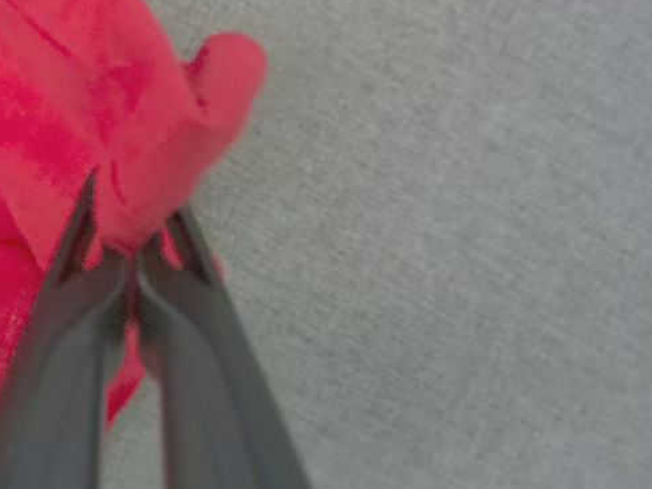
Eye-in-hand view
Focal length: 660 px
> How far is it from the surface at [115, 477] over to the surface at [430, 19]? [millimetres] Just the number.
157
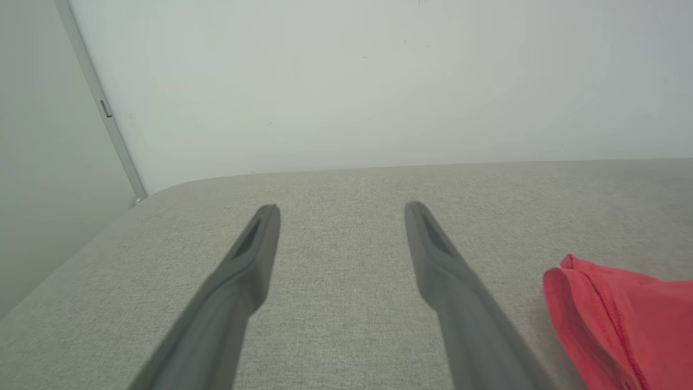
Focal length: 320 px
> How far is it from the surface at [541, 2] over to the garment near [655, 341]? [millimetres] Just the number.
577
